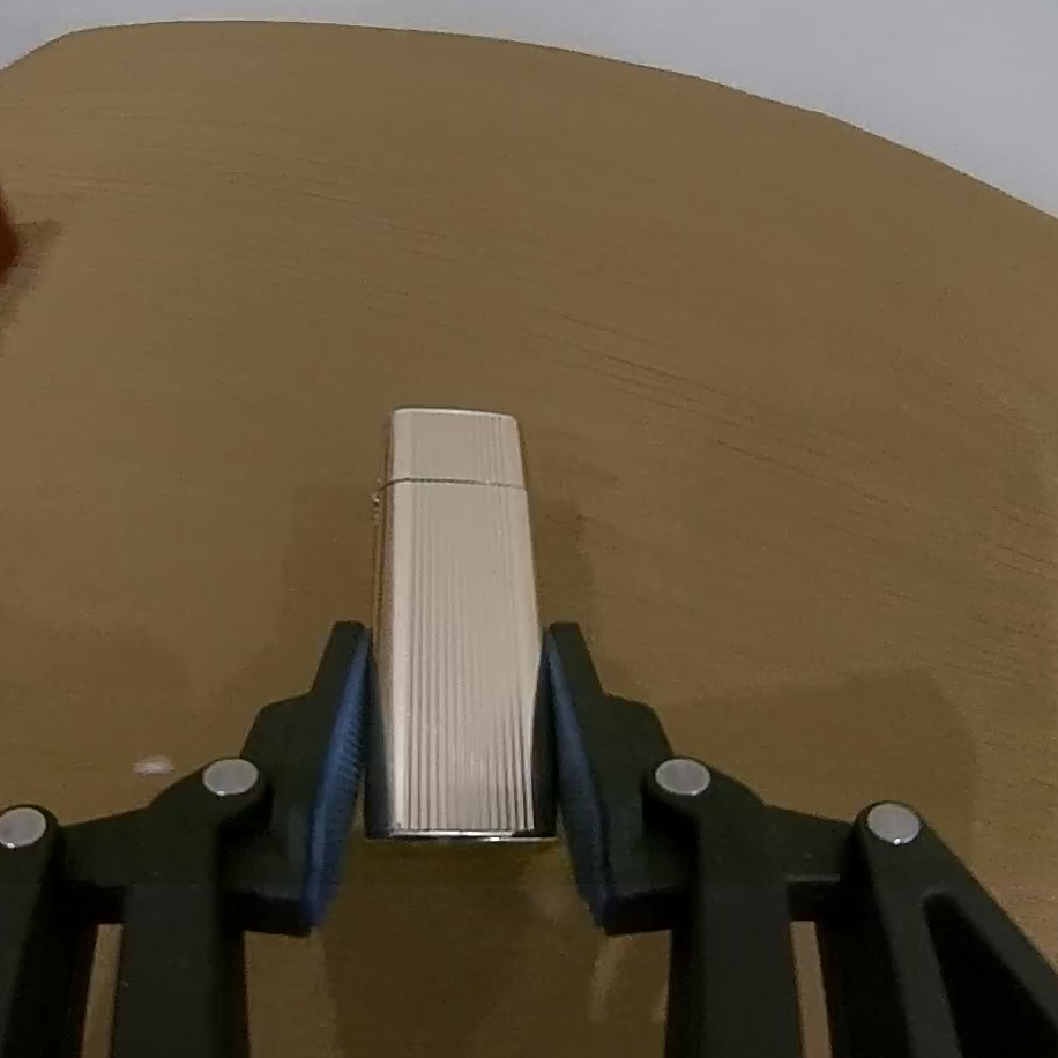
Q1. Give a pixel on the ribbed metal lighter, and its distance along the optical axis in centimetres.
A1. (461, 615), 11.4 cm

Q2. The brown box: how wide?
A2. This image doesn't seem to have a brown box in it.

